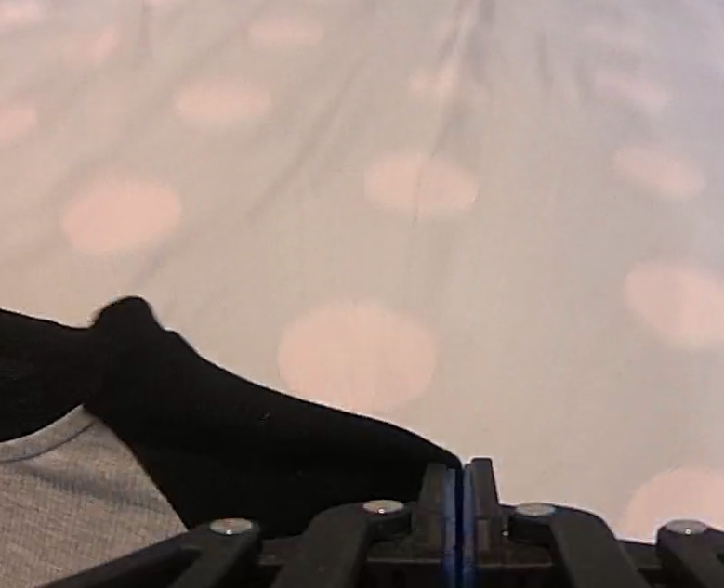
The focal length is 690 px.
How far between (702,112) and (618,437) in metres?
0.401

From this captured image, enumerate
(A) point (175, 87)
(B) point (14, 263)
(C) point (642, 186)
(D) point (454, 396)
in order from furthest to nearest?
(A) point (175, 87) > (C) point (642, 186) > (B) point (14, 263) > (D) point (454, 396)

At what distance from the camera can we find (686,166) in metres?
0.482

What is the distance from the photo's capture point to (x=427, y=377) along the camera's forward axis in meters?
0.318

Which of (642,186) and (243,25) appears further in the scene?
(243,25)

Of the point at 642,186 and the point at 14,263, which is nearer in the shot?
the point at 14,263

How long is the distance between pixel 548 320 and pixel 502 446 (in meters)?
0.087

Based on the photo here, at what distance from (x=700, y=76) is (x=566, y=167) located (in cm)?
29.1

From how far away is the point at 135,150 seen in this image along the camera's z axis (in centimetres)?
44.8

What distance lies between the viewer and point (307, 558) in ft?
0.267

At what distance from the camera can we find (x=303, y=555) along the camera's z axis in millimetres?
83

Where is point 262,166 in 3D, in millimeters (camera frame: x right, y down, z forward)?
(-65, -81, 440)

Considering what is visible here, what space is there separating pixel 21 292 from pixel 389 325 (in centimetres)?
19.8

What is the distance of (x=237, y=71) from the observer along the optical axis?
1.787 ft

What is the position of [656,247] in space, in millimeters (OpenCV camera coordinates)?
(180, -30, 402)

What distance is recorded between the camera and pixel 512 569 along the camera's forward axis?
8.9 centimetres

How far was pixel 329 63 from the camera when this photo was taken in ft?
1.838

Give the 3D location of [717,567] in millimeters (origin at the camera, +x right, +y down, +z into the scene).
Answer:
(42, 33, 72)

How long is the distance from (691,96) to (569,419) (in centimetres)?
43.3

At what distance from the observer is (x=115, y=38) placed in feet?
1.934

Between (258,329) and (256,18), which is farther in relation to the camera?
(256,18)

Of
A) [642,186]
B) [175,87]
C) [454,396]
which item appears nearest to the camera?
[454,396]

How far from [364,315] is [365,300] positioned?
0.011m
